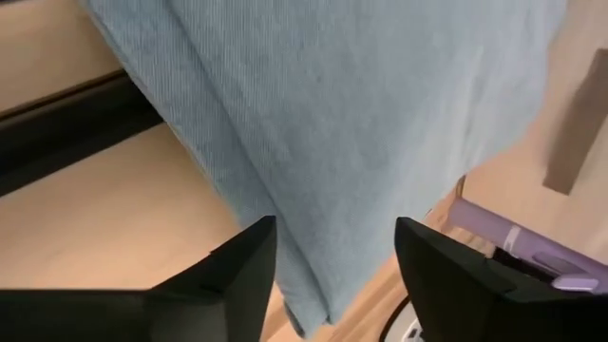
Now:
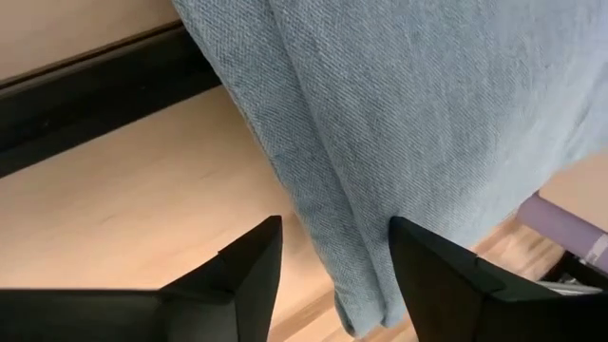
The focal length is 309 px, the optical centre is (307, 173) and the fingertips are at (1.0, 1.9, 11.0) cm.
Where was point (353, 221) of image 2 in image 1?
[287, 229]
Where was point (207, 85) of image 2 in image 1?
[149, 124]
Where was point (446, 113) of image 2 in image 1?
[352, 135]
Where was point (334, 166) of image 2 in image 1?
[266, 184]
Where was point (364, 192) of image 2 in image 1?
[292, 203]
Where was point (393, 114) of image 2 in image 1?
[309, 139]
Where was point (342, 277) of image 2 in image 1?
[285, 280]
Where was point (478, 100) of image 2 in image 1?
[376, 125]
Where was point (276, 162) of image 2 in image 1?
[219, 185]
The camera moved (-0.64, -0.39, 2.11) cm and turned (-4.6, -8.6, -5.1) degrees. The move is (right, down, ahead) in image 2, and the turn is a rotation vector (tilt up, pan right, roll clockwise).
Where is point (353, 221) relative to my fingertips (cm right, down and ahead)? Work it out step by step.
Same point in image 1: (287, 229)
Lens distortion: small
Corrected for the turn = (287, 229) rotated by (4.6, 8.6, 5.1) degrees = (330, 204)
Shift in x = 330 - 353 = -23 px
Pixels from centre = 330 - 307 = 23 px
Depth = (focal length * move right - pixels from centre * move ahead) / shift = (309 * (-0.64) - 23 * 2.11) / (-23) = (-197.76 - 48.53) / (-23) = -246.29 / (-23) = 10.7 cm
Right of the camera = (x - centre x) * depth / focal length = (353 - 307) * 10.7 / 309 = 1.6 cm
Down from the camera = (y - centre y) * depth / focal length = (221 - 173) * 10.7 / 309 = 1.7 cm
From the fingertips = (right, down, depth) - fingertips = (1.6, 1.7, 10.7) - (1.0, 1.9, 11.0) = (0.6, -0.2, -0.3) cm
Between the fingers? yes
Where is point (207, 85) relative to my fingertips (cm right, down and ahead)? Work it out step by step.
Same point in image 1: (149, 124)
Lens distortion: small
Corrected for the turn = (149, 124) rotated by (4.6, 8.6, 5.1) degrees = (207, 91)
Shift in y = 91 - 85 = 6 px, too small to triangulate
Depth by eye: about 10.2 cm
Right of the camera = (x - centre x) * depth / focal length = (207 - 307) * 10.2 / 309 = -3.3 cm
Down from the camera = (y - centre y) * depth / focal length = (85 - 173) * 10.2 / 309 = -2.9 cm
From the fingertips = (right, down, depth) - fingertips = (-3.3, -2.9, 10.2) - (1.0, 1.9, 11.0) = (-4.3, -4.8, -0.8) cm
Between the fingers? no
